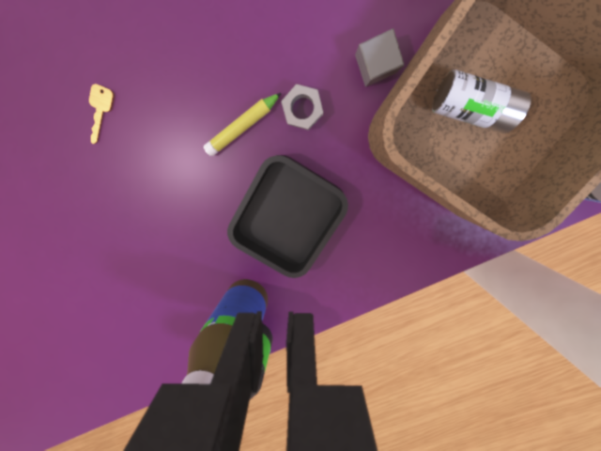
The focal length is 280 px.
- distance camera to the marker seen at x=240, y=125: 0.252 meters.
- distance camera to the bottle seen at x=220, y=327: 0.222 meters.
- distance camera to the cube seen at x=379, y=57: 0.217 meters.
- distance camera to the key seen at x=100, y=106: 0.264 meters.
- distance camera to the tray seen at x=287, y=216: 0.281 meters.
